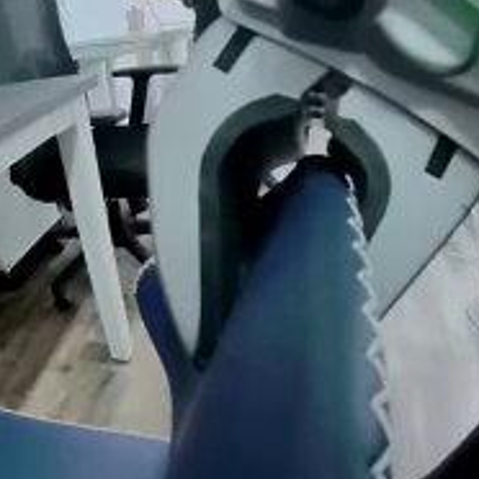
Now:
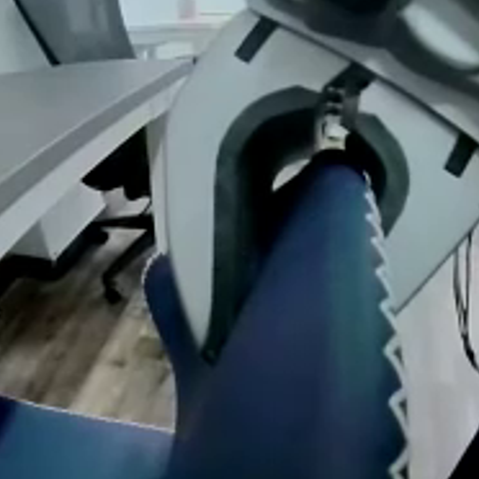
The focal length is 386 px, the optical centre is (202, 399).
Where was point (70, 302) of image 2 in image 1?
[23, 311]
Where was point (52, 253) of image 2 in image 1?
[6, 265]
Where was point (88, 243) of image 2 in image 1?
[43, 254]
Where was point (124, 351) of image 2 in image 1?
[71, 356]
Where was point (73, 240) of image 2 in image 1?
[27, 252]
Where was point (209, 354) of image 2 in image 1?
moved
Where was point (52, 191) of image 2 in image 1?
out of view
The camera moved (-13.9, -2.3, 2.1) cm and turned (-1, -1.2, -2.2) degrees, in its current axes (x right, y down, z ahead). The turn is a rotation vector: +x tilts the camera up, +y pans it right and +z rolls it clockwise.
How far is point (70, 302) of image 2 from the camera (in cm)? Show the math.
In image 1: (23, 311)
Lens distortion: too large to triangulate
Depth by eye ≈ 124.9 cm
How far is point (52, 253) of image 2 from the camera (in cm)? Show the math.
In image 1: (6, 265)
Lens distortion: too large to triangulate
Depth by eye ≈ 123.8 cm
